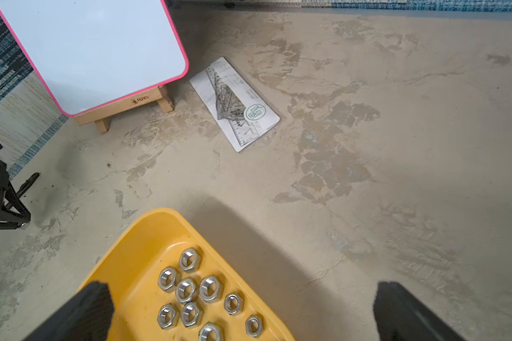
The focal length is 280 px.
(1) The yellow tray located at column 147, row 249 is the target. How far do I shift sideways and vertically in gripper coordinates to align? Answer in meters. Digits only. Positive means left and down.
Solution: (0.121, 0.188)
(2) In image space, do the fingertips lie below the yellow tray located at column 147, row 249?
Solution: yes
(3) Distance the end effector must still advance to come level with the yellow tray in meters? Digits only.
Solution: 0.199
